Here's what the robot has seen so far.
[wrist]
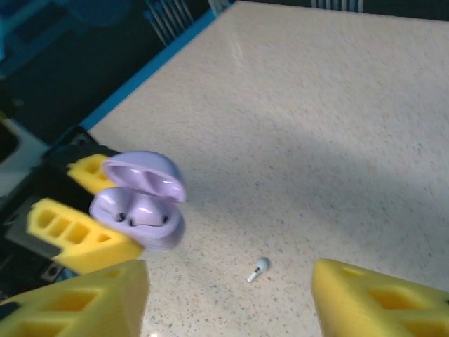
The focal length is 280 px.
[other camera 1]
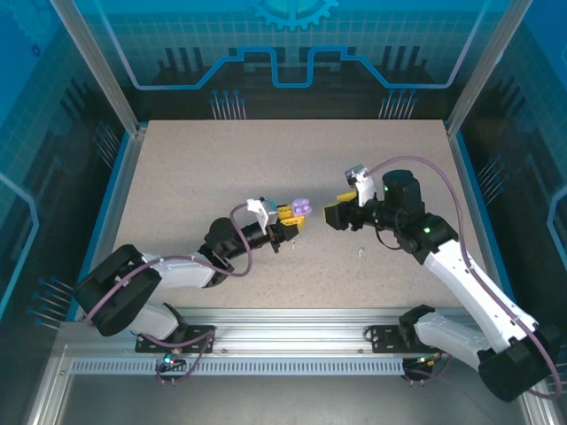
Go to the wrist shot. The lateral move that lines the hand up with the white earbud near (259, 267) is 0.040 metres right.
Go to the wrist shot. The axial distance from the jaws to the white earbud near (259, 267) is 0.179 metres.
